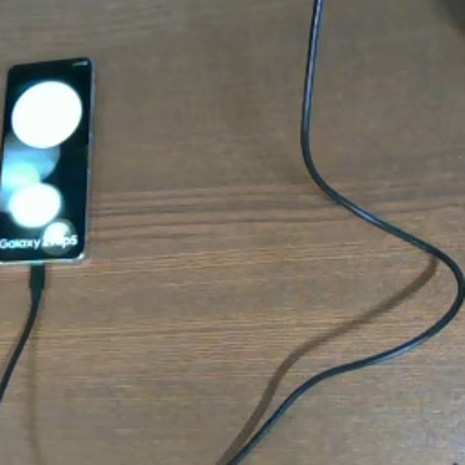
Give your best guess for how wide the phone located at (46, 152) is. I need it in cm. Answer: 7.1 cm
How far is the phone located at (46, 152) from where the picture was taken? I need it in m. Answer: 0.445 m
